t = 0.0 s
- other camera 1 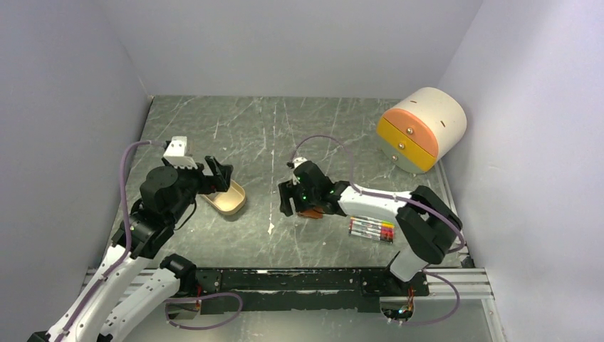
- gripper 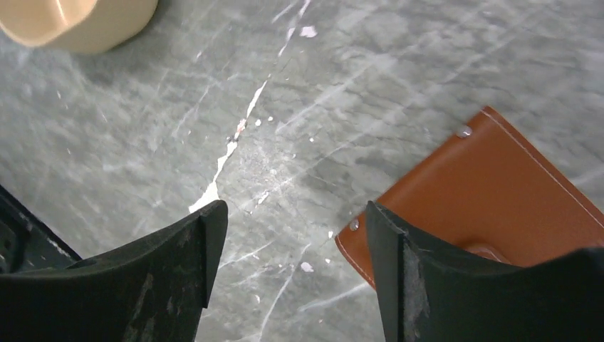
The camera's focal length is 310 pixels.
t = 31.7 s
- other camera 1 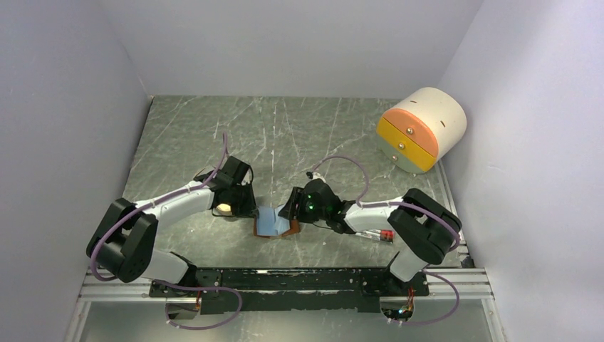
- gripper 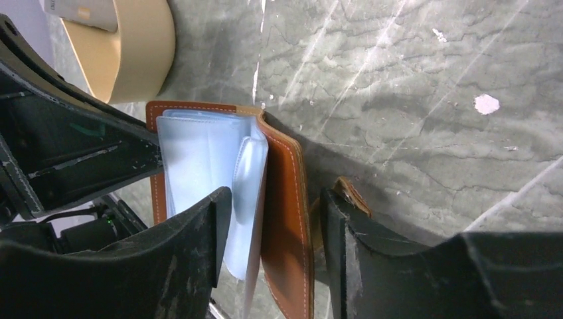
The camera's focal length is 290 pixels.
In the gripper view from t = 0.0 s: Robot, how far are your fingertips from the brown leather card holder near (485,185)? Around 9.3 centimeters
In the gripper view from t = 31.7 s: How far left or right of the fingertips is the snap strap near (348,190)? Right 3.6 centimeters
